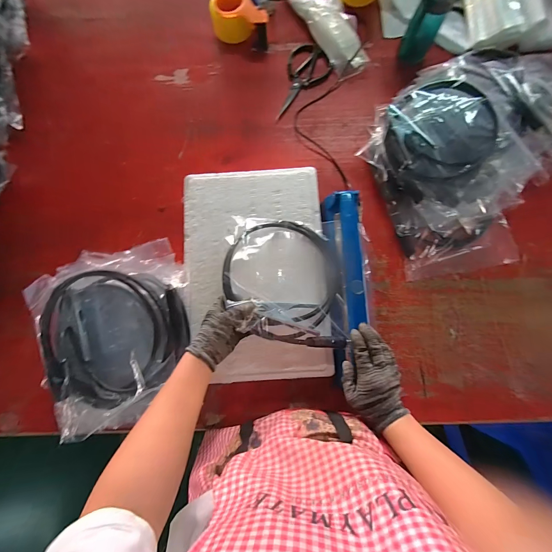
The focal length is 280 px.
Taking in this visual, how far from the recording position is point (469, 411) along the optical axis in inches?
22.47

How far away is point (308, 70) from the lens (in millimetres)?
698

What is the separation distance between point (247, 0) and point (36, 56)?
533 millimetres

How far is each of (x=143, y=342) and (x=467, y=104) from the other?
807mm

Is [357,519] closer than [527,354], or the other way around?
[357,519]

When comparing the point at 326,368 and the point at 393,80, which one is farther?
the point at 393,80

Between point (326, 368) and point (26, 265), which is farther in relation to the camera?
point (26, 265)

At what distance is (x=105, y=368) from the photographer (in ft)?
1.668

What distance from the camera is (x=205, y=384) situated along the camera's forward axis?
0.412 meters

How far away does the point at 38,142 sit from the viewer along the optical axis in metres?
0.650

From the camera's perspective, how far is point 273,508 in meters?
0.256

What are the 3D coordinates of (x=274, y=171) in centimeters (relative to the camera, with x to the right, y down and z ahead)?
(-0.4, -22.7, 60.2)

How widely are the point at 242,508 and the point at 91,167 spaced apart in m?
0.724

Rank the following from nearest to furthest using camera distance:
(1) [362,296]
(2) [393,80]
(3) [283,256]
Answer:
(1) [362,296] → (3) [283,256] → (2) [393,80]

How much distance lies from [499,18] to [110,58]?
960mm

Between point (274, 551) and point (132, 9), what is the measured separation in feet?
3.475

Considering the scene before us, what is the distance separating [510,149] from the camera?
587 millimetres

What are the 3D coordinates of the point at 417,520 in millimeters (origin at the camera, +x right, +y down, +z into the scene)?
(108, 187, 225)

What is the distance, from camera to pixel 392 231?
64.0cm

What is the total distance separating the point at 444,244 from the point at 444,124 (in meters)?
0.256

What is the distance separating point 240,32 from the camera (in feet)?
2.186

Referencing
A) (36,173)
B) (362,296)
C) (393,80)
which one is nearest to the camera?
(362,296)

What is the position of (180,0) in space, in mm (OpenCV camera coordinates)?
(-246, -711, 705)
